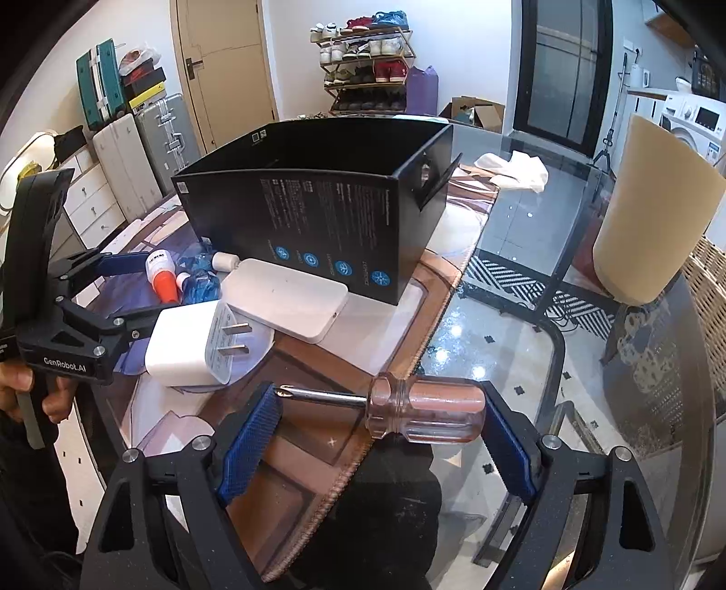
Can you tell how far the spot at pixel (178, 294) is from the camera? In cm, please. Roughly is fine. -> Somewhere near 16 cm.
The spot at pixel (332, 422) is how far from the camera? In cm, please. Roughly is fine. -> 12 cm or so.
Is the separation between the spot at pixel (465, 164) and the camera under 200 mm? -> Nope.
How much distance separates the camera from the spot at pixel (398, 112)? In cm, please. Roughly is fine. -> Estimated at 152 cm.
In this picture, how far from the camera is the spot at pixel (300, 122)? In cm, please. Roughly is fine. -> The spot at pixel (300, 122) sits about 20 cm away.
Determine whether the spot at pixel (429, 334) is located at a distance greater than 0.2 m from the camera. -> Nope.
